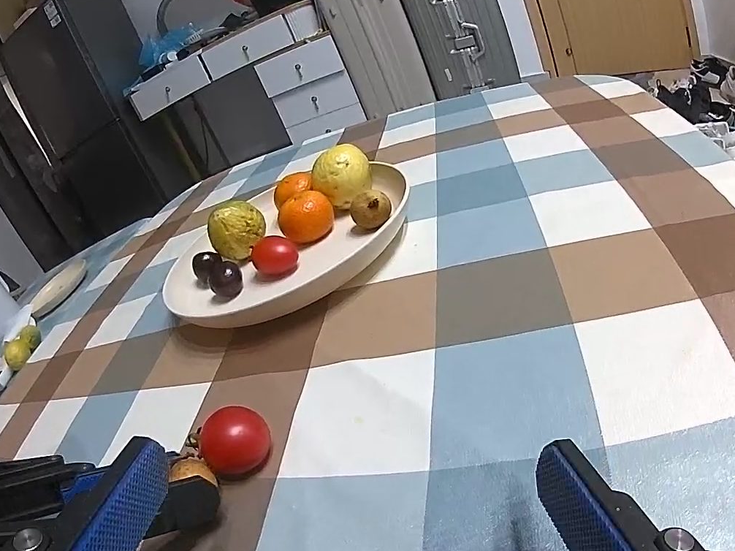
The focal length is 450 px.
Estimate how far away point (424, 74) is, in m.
1.541
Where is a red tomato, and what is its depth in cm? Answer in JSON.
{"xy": [236, 436], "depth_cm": 17.6}
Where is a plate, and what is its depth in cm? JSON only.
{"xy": [183, 291], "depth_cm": 32.7}
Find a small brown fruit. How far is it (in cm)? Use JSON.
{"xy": [370, 209], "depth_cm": 29.6}
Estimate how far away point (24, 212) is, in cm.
226.0
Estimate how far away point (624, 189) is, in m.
0.245
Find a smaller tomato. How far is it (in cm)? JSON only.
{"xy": [272, 255], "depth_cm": 29.6}
